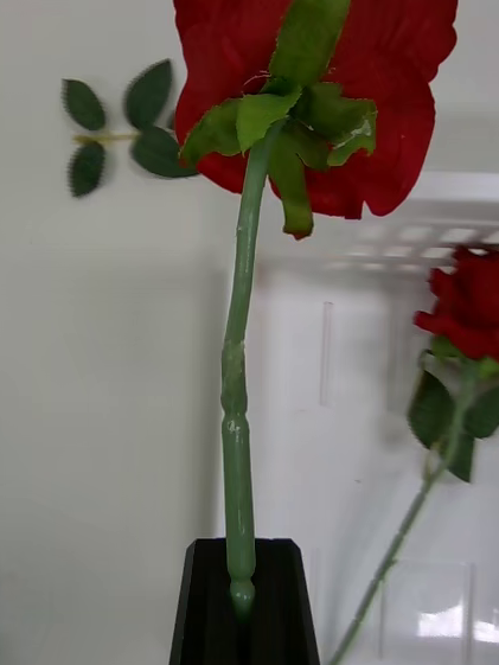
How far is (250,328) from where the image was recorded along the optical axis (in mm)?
339

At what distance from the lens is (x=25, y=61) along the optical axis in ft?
1.196

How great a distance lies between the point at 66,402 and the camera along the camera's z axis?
0.360 m

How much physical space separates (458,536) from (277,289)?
21.3cm

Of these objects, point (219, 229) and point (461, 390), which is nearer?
point (461, 390)

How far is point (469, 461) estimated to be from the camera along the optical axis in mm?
313

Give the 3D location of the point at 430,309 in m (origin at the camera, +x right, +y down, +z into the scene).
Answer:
(0.127, -0.016, 0.330)

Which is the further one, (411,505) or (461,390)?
(411,505)

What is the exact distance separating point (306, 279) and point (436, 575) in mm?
227

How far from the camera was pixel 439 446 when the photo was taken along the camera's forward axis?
306mm

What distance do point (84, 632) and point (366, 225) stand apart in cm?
37.5

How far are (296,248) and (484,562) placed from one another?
255mm

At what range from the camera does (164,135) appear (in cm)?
34.9

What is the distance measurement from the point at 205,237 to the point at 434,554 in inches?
11.04

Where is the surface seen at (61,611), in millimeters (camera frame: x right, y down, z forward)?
(-147, 217, 360)

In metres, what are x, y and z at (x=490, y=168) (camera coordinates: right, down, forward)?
(0.175, -0.120, 0.340)

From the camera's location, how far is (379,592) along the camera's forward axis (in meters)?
0.333

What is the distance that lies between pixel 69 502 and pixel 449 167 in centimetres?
38.4

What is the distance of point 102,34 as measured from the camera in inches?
14.18

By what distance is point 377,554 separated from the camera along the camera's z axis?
333 mm
